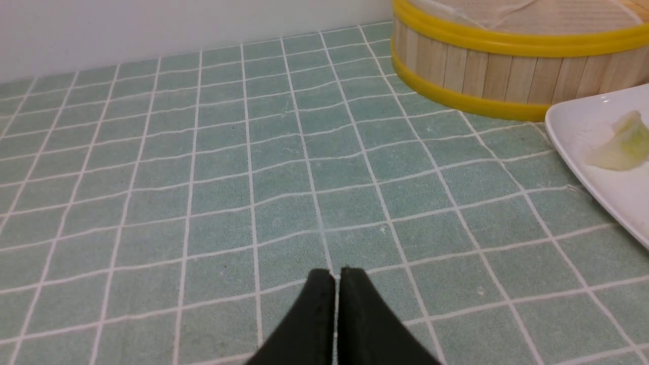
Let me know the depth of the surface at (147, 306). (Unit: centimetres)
Approx. 27.6 centimetres

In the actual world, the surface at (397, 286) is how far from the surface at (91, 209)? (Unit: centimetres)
Approx. 23.2 centimetres

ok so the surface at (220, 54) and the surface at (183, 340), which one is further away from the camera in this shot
The surface at (220, 54)

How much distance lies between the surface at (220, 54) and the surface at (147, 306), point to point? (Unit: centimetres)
Approx. 34.0 centimetres

